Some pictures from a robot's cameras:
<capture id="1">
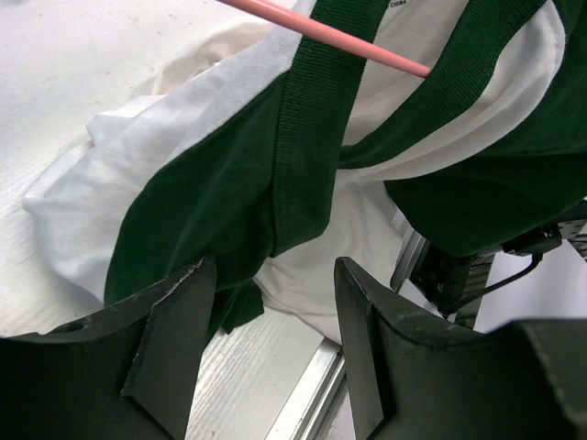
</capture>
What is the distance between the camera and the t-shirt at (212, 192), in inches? 5.4 inches
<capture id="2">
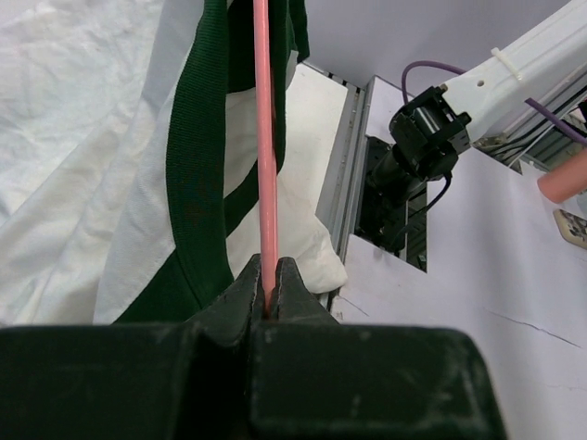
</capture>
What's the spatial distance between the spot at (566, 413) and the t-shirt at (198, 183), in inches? 21.4 inches
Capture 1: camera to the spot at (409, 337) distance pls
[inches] 2.5 inches
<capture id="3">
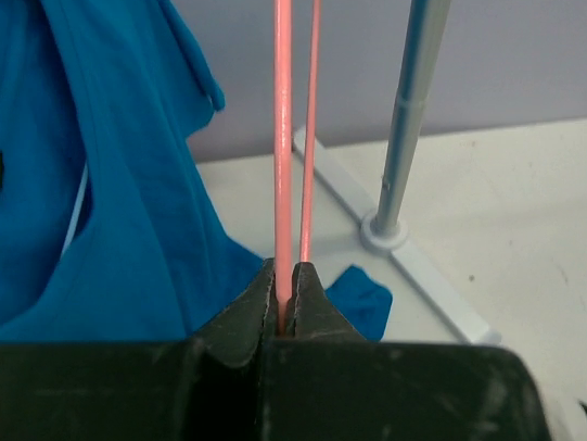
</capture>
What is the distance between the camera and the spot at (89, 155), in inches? 9.0 inches
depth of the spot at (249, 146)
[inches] 23.8 inches
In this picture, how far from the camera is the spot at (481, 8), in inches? 17.7 inches
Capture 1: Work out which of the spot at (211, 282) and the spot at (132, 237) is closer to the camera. the spot at (211, 282)
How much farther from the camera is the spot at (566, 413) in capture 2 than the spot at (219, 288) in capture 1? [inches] 11.2 inches
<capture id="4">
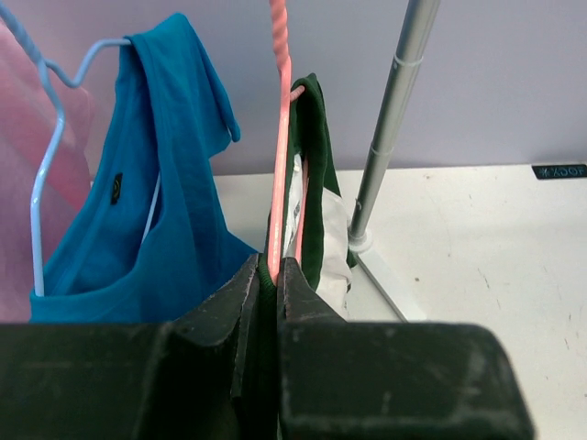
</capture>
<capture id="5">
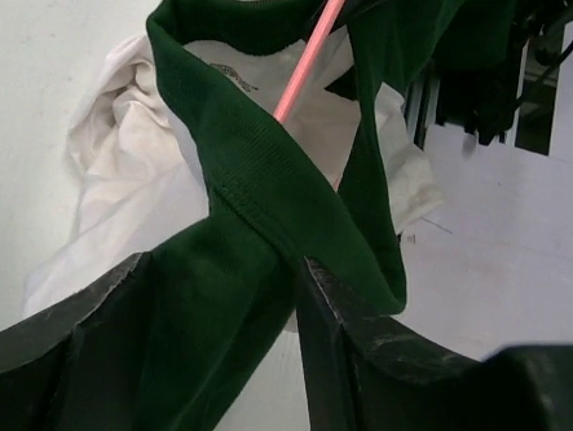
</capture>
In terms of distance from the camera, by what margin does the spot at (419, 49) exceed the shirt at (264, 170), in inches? 3.5 inches
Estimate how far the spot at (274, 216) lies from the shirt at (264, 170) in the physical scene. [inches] 0.5 inches
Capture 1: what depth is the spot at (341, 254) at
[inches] 14.3 inches
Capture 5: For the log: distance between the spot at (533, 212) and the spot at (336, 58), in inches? 14.6 inches
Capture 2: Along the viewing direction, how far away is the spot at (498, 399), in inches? 16.4 inches
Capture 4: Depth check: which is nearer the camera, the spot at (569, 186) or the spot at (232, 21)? the spot at (232, 21)
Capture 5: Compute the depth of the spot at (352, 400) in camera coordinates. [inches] 2.8 inches
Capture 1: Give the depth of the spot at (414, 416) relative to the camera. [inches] 2.4 inches
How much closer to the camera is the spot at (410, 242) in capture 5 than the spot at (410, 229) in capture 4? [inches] 6.0 inches
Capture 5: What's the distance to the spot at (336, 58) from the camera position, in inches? 7.5 inches
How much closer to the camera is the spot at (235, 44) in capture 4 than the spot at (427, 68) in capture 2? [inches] 8.9 inches
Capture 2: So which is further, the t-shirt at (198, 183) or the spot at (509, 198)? the spot at (509, 198)
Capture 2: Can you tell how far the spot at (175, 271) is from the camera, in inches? 6.4 inches
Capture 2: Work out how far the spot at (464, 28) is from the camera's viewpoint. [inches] 24.3 inches
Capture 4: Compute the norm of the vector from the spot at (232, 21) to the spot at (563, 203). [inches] 25.3 inches
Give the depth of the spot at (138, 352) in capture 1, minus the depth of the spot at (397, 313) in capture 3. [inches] -16.3 inches
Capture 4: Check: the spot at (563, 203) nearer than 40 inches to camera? yes
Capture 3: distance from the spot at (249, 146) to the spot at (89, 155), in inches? 15.2 inches
